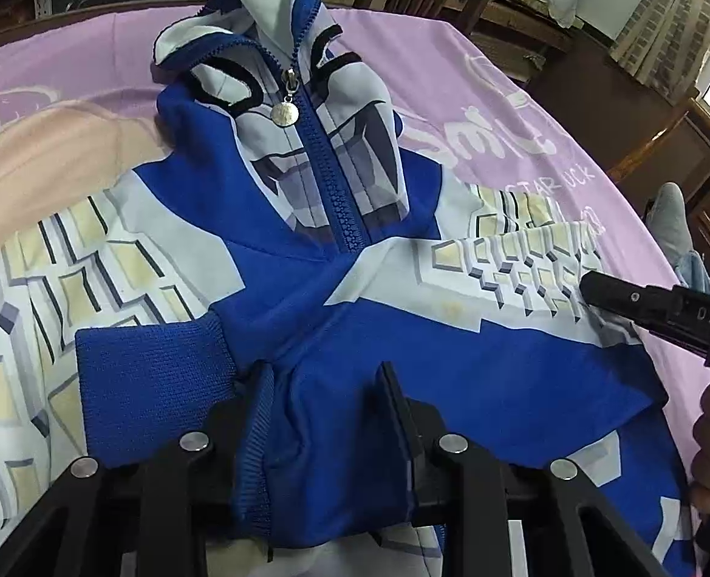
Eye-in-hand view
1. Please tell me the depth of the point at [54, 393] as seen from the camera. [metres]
approx. 0.101 metres
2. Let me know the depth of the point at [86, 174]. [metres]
approx. 0.168 metres
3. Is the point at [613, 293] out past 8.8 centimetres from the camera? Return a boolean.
true
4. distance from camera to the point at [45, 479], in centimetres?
approx. 8.3 centimetres
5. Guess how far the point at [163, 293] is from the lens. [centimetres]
approx. 13.9 centimetres
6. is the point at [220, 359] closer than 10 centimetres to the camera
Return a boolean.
false
